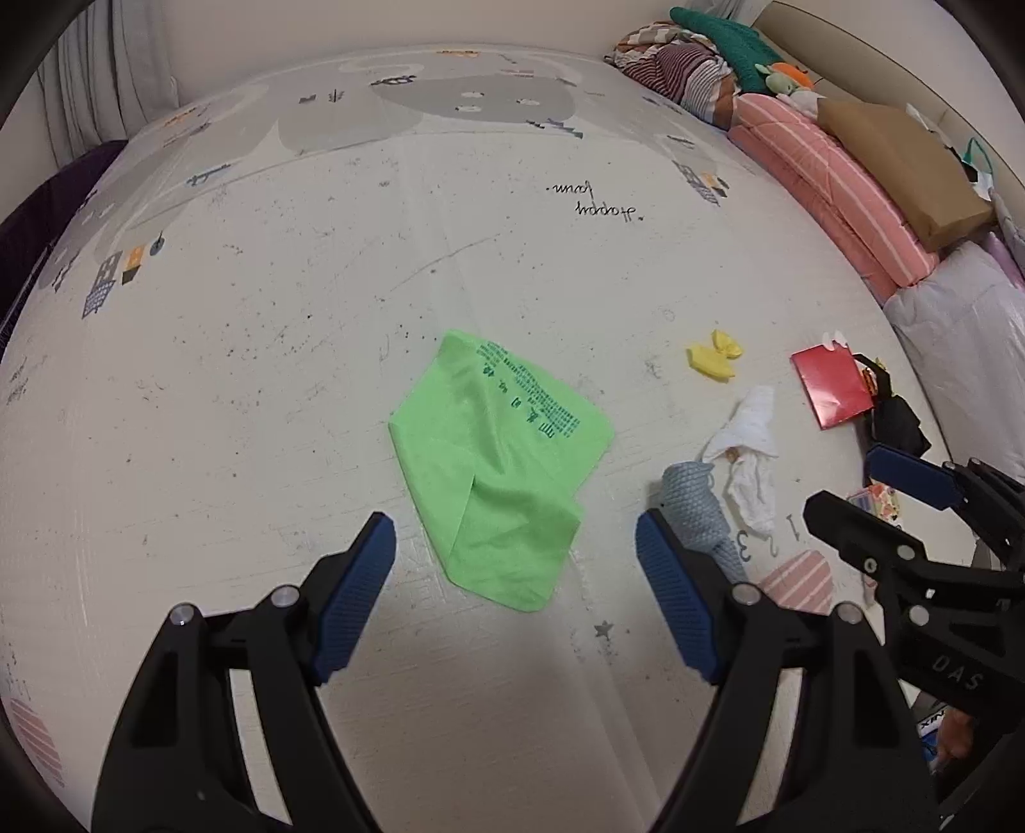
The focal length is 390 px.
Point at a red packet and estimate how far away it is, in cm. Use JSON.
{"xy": [831, 374], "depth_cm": 32.1}
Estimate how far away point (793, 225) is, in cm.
52.1
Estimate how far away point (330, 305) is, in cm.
27.8
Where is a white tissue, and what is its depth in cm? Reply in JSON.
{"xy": [749, 487], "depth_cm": 26.2}
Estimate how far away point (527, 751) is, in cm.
16.9
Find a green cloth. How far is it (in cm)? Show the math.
Position in the image: (496, 443)
Opposite edges: (389, 430), (578, 505)
Size in pixels = sqrt((578 - 389)^2 + (505 - 430)^2) = 203 px
Real size ≈ 12.4 cm
Distance from the camera = focal length * real size / size in pixels = 390 * 12.4 / 203 = 23.8 cm
